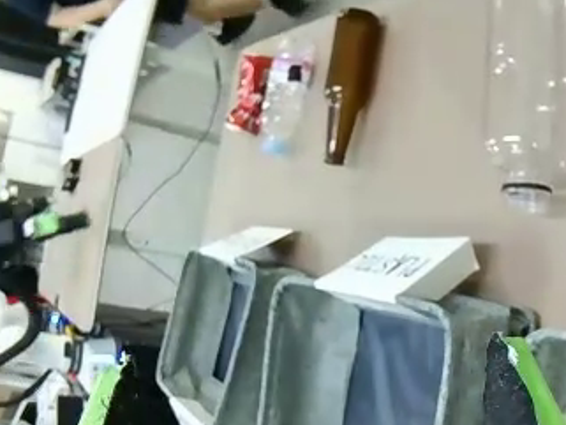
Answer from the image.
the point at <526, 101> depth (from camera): 549 mm
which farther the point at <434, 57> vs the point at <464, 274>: the point at <434, 57>
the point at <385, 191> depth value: 715 mm
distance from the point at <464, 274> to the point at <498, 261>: 35 mm
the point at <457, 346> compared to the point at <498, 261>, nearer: the point at <457, 346>
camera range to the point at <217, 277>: 1015 mm
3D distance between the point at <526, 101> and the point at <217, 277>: 604 mm
